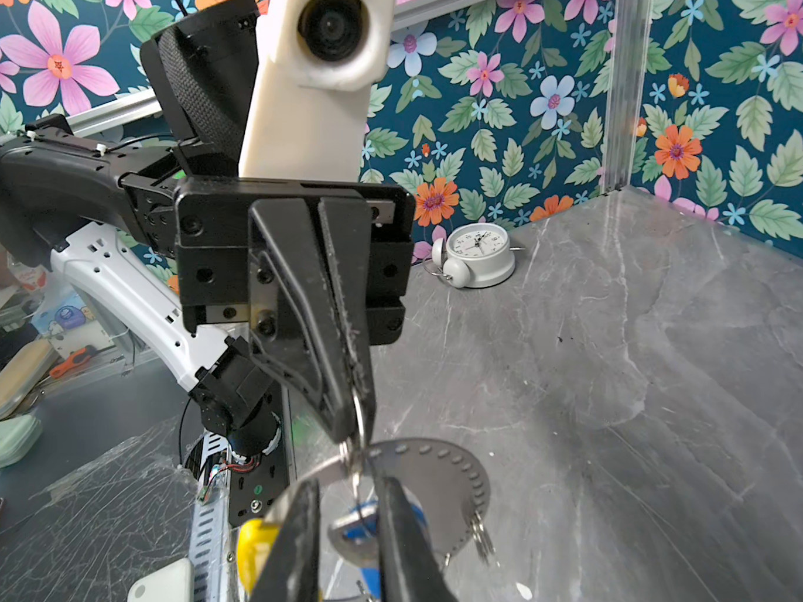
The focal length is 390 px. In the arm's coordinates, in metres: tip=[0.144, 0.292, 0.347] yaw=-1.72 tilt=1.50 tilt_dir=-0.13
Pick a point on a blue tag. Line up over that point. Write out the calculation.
Blue tag: at (356, 532)
Where the gripper would land: below the picture
Error right in the picture: about 0.006 m
Error up in the picture: about -0.015 m (measured in the arm's xy plane; from this camera angle, the point appears above the landing spot)
Picture right, in the arm's axes = (cos(yaw), sin(yaw)) = (cos(-1.72), sin(-1.72)) = (-0.149, -0.989)
Picture up, in the arm's axes = (-sin(yaw), cos(yaw)) = (0.989, -0.149)
Move = error right * picture right + error up * picture up = 0.006 * (-0.149, -0.989) + (-0.015) * (0.989, -0.149) = (-0.016, -0.004) m
New position = tip + move = (0.144, 0.292) + (-0.016, -0.004) = (0.128, 0.288) m
Length of the move = sqrt((-0.016)^2 + (-0.004)^2) = 0.016 m
Lined up before the move (within 0.02 m)? 0.016 < 0.02, so yes
